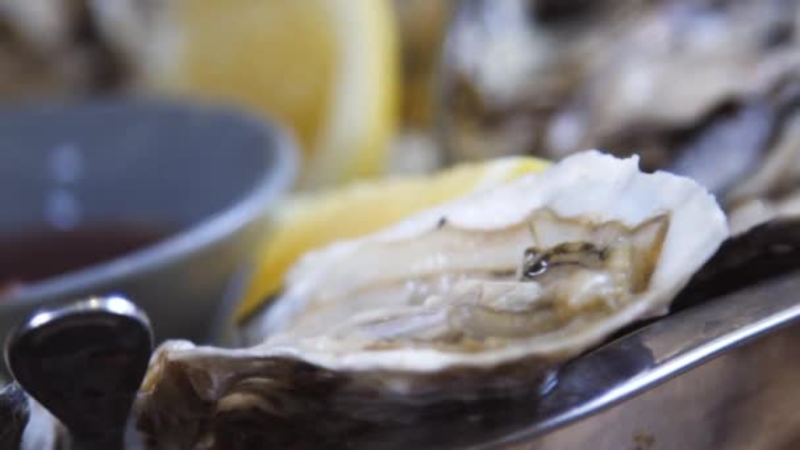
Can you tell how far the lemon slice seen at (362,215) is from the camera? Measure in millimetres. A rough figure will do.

Depth: 238 mm.

